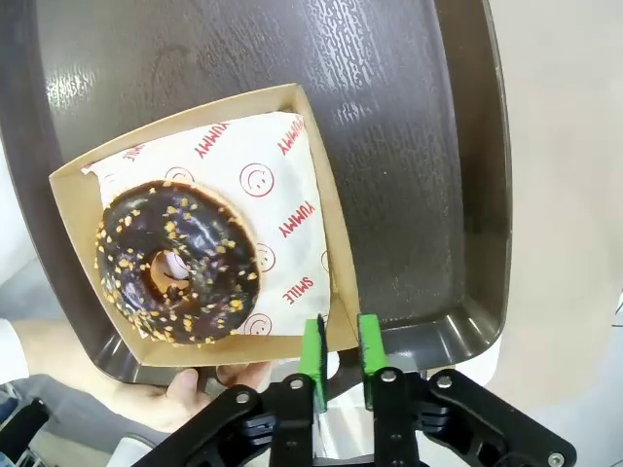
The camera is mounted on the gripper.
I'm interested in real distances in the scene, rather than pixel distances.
the spot at pixel [35, 428]–the spot at pixel [540, 85] distance: 410.0 cm
the spot at pixel [558, 100] depth beyond the spot at pixel [361, 111]: 12.8 cm
range to the spot at pixel [552, 37]: 29.4 cm
range the spot at pixel [552, 37] to the spot at pixel [590, 267]: 32.2 cm
